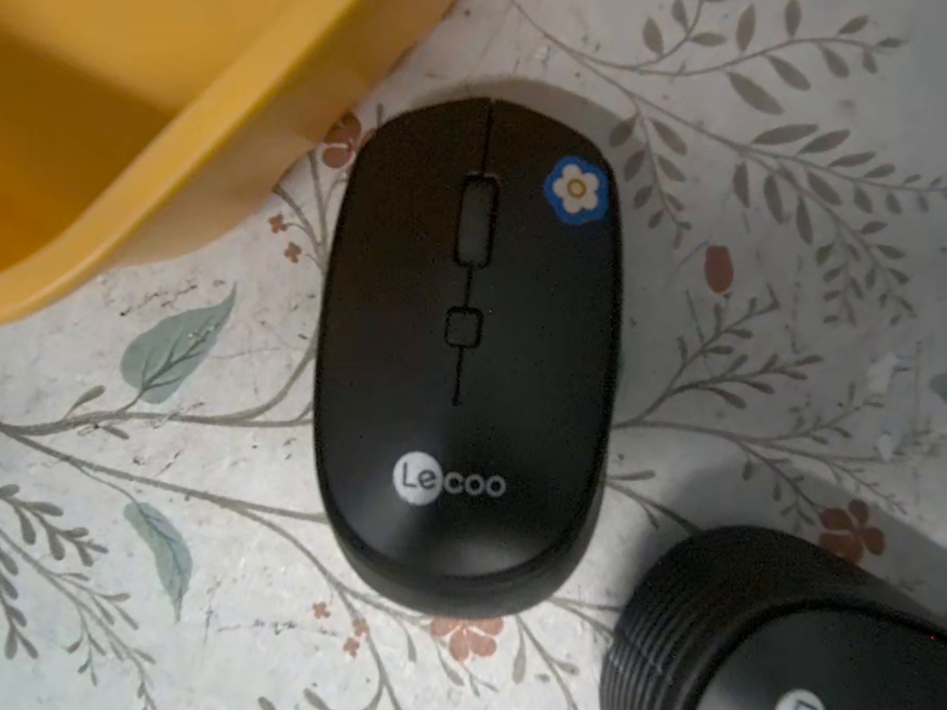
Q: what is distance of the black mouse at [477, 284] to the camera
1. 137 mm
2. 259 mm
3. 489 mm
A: 1
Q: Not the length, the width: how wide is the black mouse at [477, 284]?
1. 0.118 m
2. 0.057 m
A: 2
